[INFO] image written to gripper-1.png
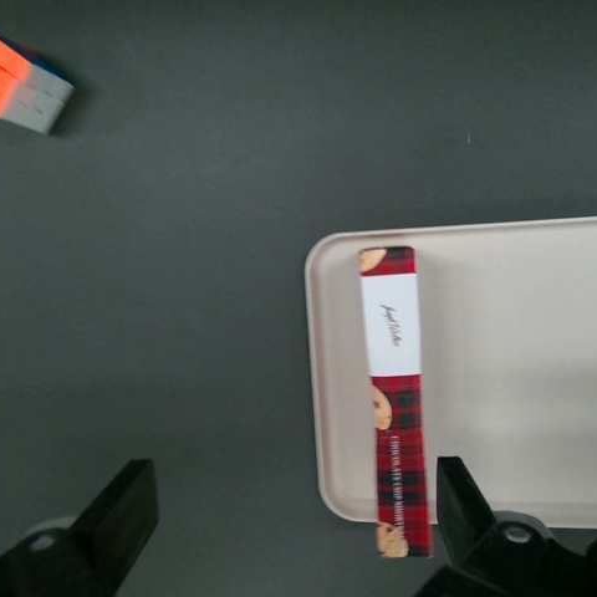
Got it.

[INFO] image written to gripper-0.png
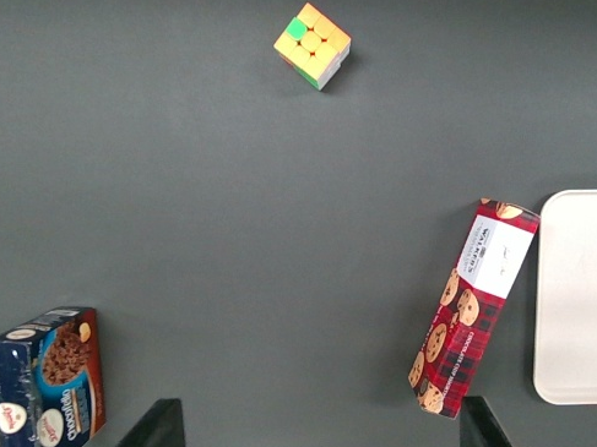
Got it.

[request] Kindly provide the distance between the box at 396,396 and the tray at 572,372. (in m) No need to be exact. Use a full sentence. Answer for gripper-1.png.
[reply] The segment joining the box at 396,396 and the tray at 572,372 has a length of 0.16 m.
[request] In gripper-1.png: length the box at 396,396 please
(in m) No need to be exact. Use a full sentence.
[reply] Tip to tip, the box at 396,396 measures about 0.22 m.
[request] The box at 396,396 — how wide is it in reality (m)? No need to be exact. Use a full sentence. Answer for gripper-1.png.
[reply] Edge to edge, the box at 396,396 spans 0.03 m.
